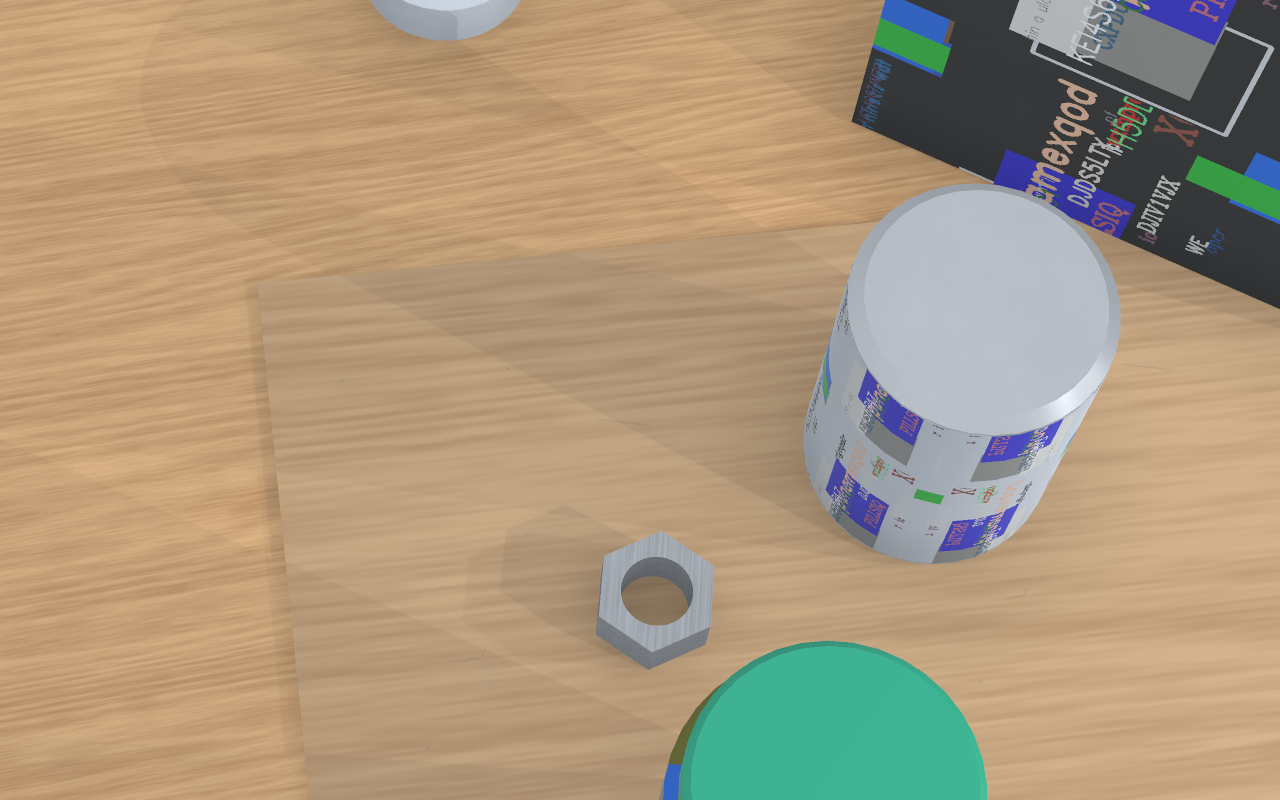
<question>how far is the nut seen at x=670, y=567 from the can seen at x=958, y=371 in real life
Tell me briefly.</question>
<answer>12.3 cm</answer>
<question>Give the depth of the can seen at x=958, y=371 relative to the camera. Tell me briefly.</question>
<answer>About 77.9 cm.</answer>
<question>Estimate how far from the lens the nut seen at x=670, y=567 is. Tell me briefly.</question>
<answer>I'd say 85.8 cm.</answer>
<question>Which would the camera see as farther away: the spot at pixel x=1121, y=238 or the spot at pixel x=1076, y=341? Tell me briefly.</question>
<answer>The more distant is the spot at pixel x=1121, y=238.</answer>
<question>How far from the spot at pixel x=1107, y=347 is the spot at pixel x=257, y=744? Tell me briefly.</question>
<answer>About 26.5 cm, straight-line.</answer>
